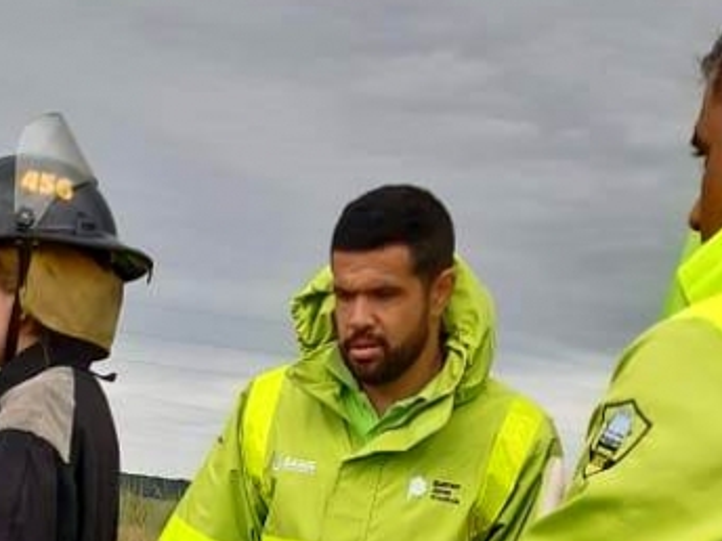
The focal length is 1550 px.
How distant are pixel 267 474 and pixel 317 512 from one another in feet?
0.63

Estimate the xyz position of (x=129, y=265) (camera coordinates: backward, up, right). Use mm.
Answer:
(-3217, 13, -484)

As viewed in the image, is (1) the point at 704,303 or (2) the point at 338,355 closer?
(1) the point at 704,303

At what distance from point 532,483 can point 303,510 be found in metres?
0.50

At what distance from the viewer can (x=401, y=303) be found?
337 centimetres

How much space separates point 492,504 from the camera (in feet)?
11.0

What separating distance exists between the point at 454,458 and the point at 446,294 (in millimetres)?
369

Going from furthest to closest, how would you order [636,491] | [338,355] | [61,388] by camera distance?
[338,355]
[61,388]
[636,491]

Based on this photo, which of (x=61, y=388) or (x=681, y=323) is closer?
(x=681, y=323)

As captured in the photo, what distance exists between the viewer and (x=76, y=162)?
3.19m

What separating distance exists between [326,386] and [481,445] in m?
0.36

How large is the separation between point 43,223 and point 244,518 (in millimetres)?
921

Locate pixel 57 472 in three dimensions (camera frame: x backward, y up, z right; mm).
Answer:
(-2826, -376, -563)

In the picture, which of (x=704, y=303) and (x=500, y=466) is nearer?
(x=704, y=303)

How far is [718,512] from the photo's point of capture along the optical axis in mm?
1809

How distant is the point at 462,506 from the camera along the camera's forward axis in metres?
3.32

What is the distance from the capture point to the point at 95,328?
10.3ft

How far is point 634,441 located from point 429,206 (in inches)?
64.2

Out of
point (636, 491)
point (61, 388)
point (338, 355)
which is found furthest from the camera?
point (338, 355)

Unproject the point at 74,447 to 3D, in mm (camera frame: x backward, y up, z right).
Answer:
(-2916, -339, -547)

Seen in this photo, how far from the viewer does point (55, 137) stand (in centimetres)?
326

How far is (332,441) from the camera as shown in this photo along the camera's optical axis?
341 cm

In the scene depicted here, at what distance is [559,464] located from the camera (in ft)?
11.5
